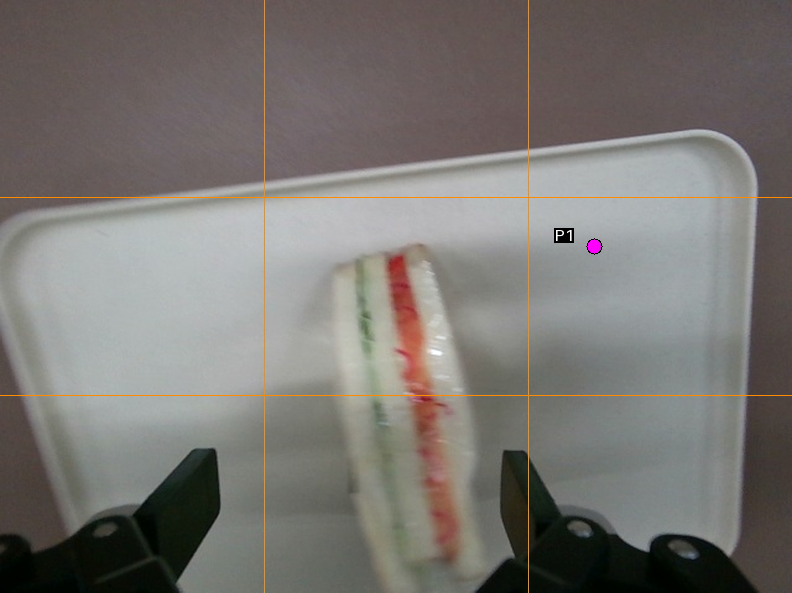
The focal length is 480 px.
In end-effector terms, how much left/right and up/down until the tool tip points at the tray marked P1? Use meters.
0.114 m right and 0.067 m up should do it.
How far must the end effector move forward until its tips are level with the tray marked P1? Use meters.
Something like 0.097 m.
